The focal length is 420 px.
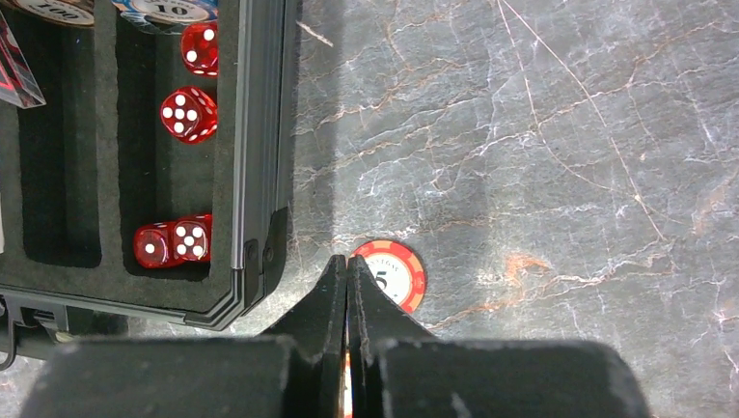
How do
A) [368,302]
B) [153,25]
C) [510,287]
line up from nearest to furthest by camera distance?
[368,302], [153,25], [510,287]

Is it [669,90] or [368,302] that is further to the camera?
[669,90]

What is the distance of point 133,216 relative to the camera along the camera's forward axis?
17.4 centimetres

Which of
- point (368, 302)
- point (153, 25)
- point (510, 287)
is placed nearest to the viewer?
point (368, 302)

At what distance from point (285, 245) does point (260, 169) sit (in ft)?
0.146

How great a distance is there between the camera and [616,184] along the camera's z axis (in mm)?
179

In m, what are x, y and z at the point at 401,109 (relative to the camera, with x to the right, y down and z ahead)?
(0.015, -0.046, 0.193)

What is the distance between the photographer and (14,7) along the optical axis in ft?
0.528

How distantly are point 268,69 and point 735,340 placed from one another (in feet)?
0.728

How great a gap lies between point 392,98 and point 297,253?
3.48 inches

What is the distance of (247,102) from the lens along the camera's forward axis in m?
0.152

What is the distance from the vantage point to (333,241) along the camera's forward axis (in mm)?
206

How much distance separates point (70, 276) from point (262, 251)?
0.086 metres

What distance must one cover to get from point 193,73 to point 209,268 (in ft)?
0.276

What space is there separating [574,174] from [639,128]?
0.030 meters

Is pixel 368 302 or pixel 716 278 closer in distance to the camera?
pixel 368 302

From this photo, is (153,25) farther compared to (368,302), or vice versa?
(153,25)

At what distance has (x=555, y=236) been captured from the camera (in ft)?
0.610

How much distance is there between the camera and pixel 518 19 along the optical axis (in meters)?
0.180

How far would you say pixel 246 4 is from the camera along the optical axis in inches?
5.83

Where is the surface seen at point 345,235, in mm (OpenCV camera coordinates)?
(-12, 13, 204)

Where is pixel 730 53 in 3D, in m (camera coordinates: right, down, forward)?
(0.140, -0.060, 0.168)

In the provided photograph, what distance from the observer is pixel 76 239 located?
0.635 ft
